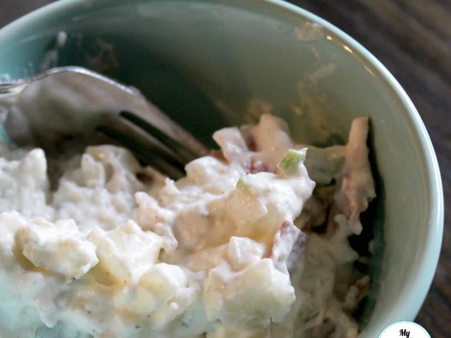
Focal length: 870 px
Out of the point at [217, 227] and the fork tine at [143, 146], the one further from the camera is the fork tine at [143, 146].
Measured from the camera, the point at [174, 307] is 17.8 centimetres away.
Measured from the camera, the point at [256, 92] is 22.5 centimetres away.
